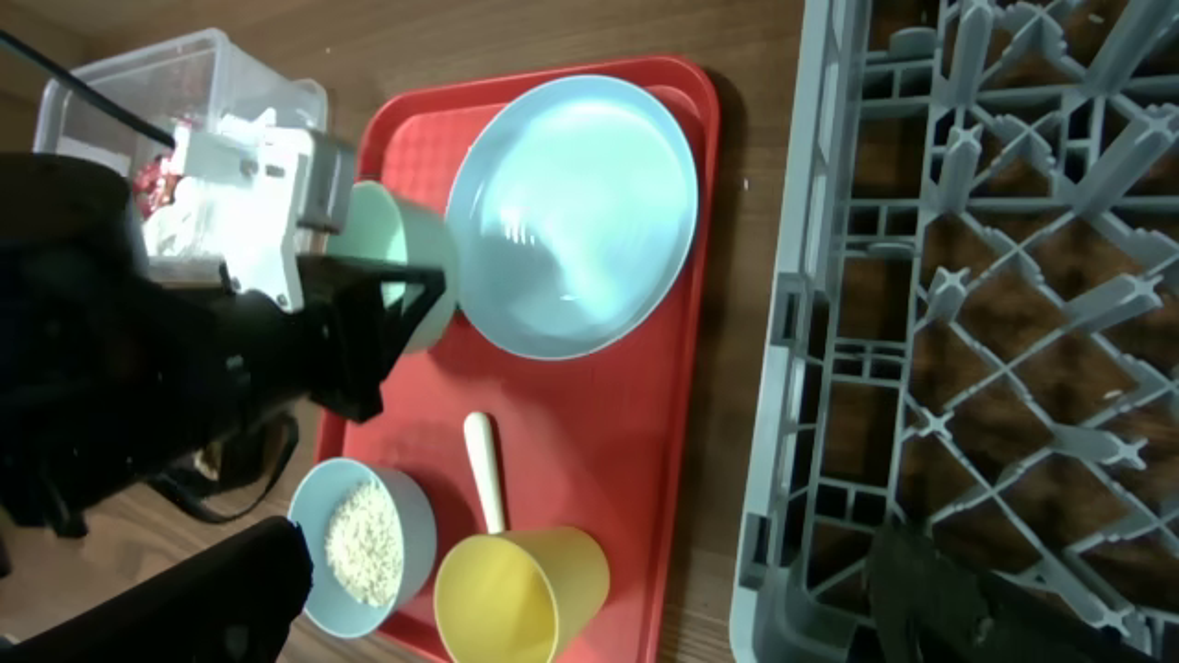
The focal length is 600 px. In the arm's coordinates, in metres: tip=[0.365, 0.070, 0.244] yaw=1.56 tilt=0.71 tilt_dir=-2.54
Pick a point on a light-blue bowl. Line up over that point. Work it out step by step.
Light-blue bowl: at (341, 616)
Spot straight below the gripper: (759, 468)
Offset right in the image ~ -0.310 m
Offset up in the image ~ -0.125 m
Image right, in the arm's axes = (cos(yaw), sin(yaw)) = (cos(1.56), sin(1.56)) = (0.011, 1.000)
Image up, in the arm's axes = (-sin(yaw), cos(yaw)) = (-1.000, 0.011)
Move = offset right * image right + offset up * image up = -0.310 * (0.011, 1.000) + (-0.125) * (-1.000, 0.011) = (0.122, -0.311) m
New position = tip + move = (0.365, 0.070) + (0.122, -0.311) = (0.487, -0.241) m
Distance to move = sqrt(0.122**2 + (-0.311)**2) = 0.334 m
Lined up to begin with (within 0.02 m)? 0.334 >= 0.02, so no
